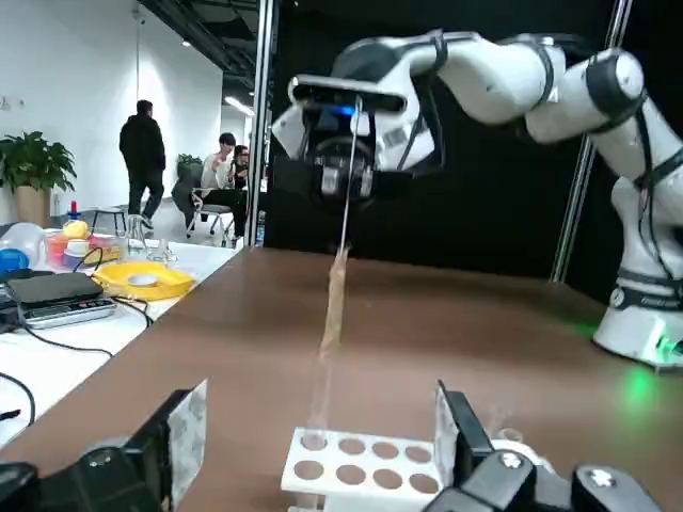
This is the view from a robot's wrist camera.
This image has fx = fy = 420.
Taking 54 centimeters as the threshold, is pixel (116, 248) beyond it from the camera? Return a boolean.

True

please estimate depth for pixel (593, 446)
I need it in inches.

21.5 inches.

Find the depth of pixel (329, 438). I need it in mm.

357 millimeters.

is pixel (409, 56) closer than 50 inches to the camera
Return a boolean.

True

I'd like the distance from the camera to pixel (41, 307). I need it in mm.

738 millimeters.

